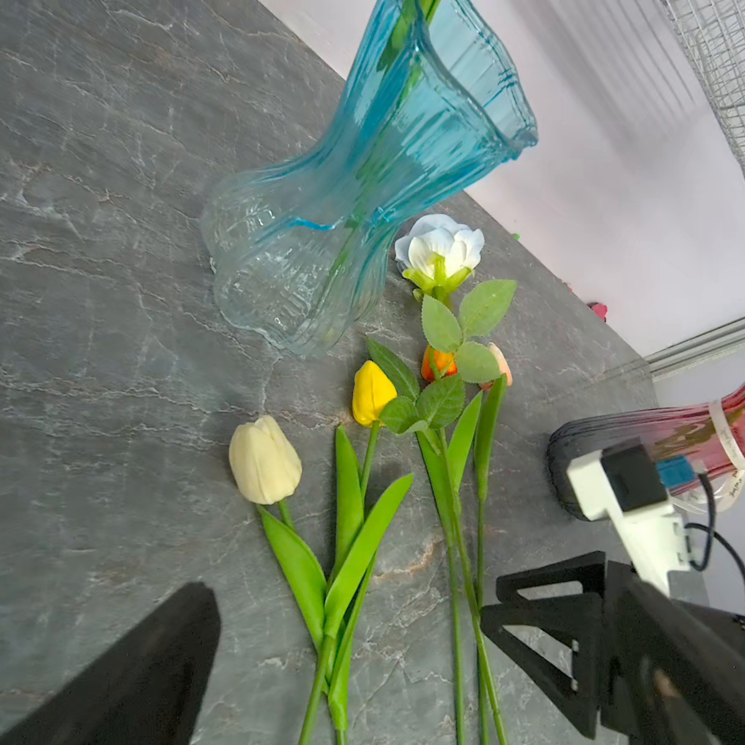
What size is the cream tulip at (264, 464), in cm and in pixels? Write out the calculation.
Physical size ≈ 4.4 cm
Opposite edges: (247, 423), (280, 501)
Apparent size = √((280 - 247)² + (501 - 423)²) = 85 px
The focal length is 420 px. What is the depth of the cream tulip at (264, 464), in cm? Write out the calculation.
Depth = focal length × physical size / apparent size = 420 × 4.4 / 85 = 21.7 cm
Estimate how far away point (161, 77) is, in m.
0.301
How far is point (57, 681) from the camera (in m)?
0.169
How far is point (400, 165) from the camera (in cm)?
19.1
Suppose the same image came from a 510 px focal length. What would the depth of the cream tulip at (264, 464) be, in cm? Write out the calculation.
Depth = focal length × physical size / apparent size = 510 × 4.4 / 85 = 26.4 cm
